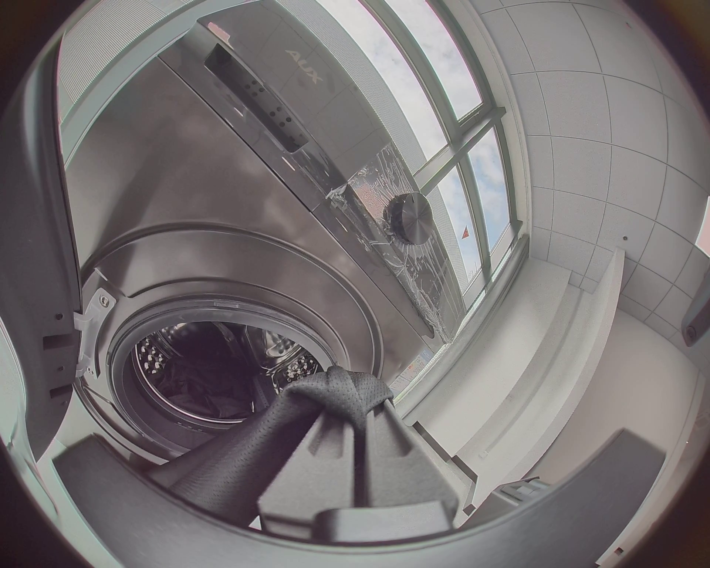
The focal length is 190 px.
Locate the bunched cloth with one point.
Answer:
(341,389)

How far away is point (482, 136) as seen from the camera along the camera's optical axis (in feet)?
3.433

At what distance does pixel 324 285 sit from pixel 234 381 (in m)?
0.397

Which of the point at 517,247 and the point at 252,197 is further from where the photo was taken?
the point at 517,247

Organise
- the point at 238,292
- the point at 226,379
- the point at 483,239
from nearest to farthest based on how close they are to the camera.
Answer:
the point at 238,292 → the point at 226,379 → the point at 483,239

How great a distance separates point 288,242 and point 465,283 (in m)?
2.211

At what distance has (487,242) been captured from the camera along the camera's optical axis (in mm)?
1764

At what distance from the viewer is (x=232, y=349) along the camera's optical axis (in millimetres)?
459

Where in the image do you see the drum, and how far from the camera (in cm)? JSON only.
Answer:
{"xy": [199, 370], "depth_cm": 36.1}

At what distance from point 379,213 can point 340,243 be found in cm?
4.9

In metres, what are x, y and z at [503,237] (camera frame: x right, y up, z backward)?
(1.943, 0.596, -2.068)

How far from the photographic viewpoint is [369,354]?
0.271 m

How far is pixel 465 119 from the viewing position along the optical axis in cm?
103.3

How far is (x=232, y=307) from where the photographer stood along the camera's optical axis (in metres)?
0.158

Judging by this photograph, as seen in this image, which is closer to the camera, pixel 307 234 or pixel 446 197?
pixel 307 234

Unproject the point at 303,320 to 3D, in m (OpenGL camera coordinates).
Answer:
(-0.057, -0.041, -0.206)

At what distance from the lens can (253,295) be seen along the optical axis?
0.170 metres

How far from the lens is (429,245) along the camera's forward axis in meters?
0.243

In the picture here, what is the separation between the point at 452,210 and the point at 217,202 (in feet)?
5.285
